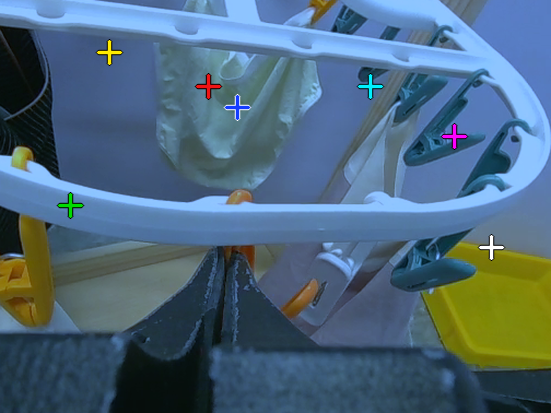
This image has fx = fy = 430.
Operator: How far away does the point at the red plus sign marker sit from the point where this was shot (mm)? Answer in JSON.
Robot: {"value_mm": 501}
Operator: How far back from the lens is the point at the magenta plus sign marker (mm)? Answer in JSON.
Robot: {"value_mm": 701}
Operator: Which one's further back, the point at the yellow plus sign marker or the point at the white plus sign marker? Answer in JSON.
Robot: {"value": "point at the white plus sign marker"}
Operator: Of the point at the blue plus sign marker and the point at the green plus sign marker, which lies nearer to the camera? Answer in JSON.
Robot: {"value": "point at the green plus sign marker"}
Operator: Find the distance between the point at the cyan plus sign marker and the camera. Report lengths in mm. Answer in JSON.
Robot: {"value_mm": 613}
